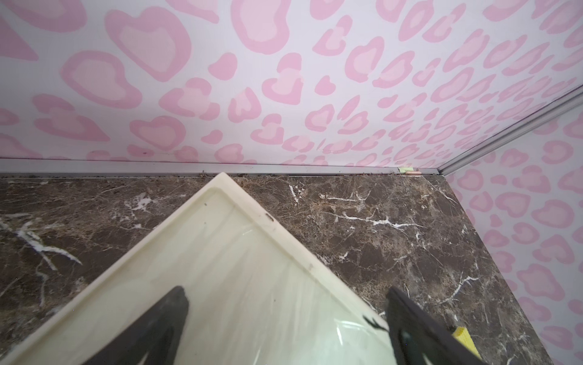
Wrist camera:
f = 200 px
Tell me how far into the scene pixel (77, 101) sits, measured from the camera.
~24.3 cm
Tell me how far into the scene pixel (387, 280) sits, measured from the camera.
~42.5 cm
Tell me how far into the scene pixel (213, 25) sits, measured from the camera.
~21.5 cm
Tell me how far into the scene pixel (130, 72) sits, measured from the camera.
~23.1 cm
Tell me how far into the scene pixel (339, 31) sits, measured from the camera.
~25.4 cm
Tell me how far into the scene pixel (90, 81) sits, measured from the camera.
~22.9 cm
